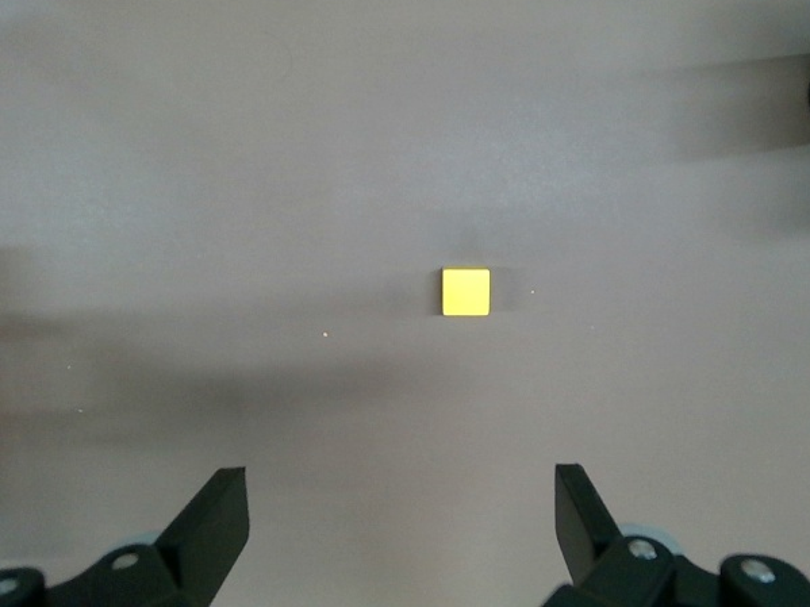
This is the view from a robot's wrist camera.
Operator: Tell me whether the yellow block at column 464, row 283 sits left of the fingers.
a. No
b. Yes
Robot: a. No
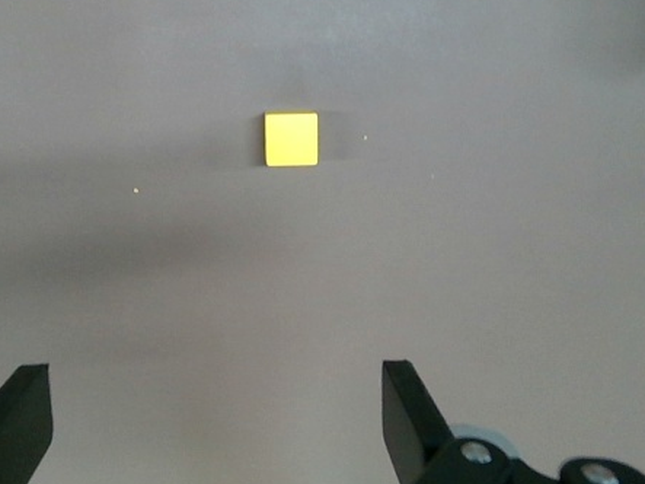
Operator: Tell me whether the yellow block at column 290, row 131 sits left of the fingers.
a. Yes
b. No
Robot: b. No
